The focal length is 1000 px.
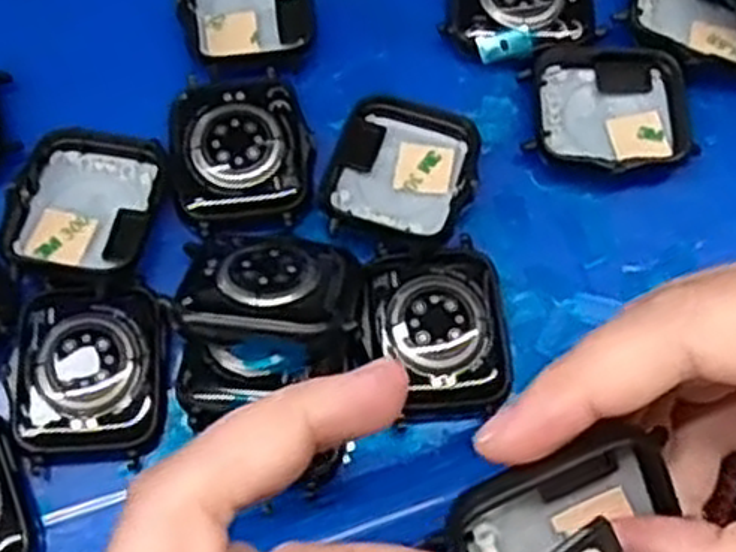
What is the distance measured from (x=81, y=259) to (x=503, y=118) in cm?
12.2

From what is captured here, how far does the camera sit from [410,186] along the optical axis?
274 millimetres

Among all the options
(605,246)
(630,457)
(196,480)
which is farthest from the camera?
(605,246)

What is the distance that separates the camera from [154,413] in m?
0.242

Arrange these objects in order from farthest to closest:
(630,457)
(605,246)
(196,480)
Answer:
(605,246) > (630,457) > (196,480)

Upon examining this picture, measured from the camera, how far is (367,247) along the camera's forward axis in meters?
0.261

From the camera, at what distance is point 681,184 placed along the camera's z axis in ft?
0.924

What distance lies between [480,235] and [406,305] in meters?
0.035

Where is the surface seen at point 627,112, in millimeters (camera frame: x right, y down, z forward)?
(75, -47, 286)

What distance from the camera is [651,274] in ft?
0.894

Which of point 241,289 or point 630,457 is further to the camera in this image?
point 241,289

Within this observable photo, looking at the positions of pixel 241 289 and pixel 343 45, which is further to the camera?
pixel 343 45

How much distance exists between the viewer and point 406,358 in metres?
0.248

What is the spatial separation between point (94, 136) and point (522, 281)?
0.122 m

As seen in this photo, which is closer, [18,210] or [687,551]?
[687,551]

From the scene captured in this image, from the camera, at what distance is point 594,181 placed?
0.918 ft

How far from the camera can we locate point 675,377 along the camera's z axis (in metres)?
0.175

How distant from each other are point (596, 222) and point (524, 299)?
31 mm

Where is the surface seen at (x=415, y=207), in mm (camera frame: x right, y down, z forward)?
(13, -19, 269)

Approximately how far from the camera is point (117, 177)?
0.880ft

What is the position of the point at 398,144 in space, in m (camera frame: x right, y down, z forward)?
(0.009, -0.037, 0.279)

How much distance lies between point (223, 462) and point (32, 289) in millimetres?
100

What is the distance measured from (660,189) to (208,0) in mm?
142
